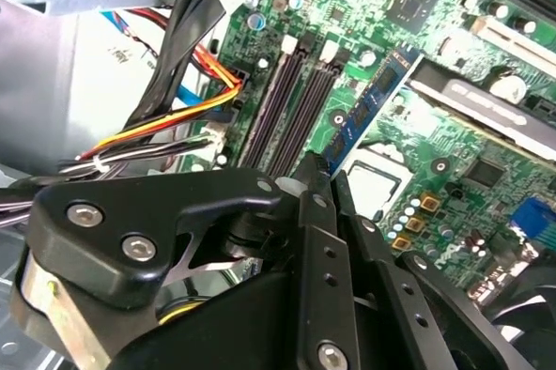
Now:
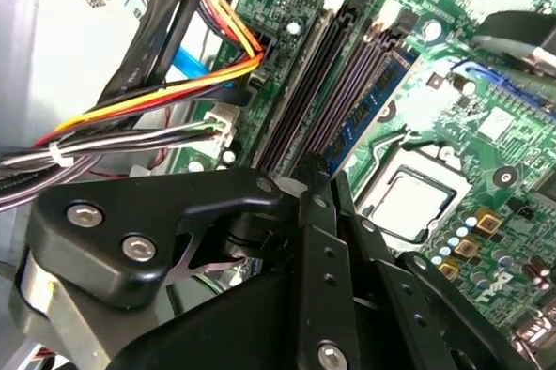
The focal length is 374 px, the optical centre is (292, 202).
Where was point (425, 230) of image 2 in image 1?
[381, 211]
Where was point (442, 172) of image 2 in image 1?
[388, 164]
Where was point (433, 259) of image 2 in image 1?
[390, 234]
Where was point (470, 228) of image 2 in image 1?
[416, 208]
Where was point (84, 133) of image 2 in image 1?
[116, 148]
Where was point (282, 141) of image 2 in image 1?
[261, 145]
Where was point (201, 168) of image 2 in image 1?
[201, 169]
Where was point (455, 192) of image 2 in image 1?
[400, 180]
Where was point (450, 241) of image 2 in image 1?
[400, 219]
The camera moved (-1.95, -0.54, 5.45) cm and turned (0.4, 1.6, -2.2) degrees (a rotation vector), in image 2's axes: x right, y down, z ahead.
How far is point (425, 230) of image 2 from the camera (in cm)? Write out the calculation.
Match in image 1: (381, 211)
Lens distortion: small
Corrected for the turn = (381, 211) rotated by (-0.4, -1.6, 2.2) degrees = (370, 217)
Shift in x = 370 - 425 = -55 px
Pixels from centre = 370 - 292 = 78 px
Depth = (focal length × move right - pixels from centre × move ahead) / shift = (374 × (-1.95) - 78 × 5.45) / (-55) = (-729.3 - 425.1) / (-55) = -1154.4 / (-55) = 21.0 cm
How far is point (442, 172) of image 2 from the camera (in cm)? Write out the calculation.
Match in image 1: (388, 164)
Lens distortion: small
Corrected for the turn = (388, 164) rotated by (-0.4, -1.6, 2.2) degrees = (378, 170)
Shift in x = 378 - 442 = -64 px
Pixels from centre = 378 - 292 = 86 px
Depth = (focal length × move right - pixels from centre × move ahead) / shift = (374 × (-1.95) - 86 × 5.45) / (-64) = (-729.3 - 468.7) / (-64) = -1198 / (-64) = 18.7 cm
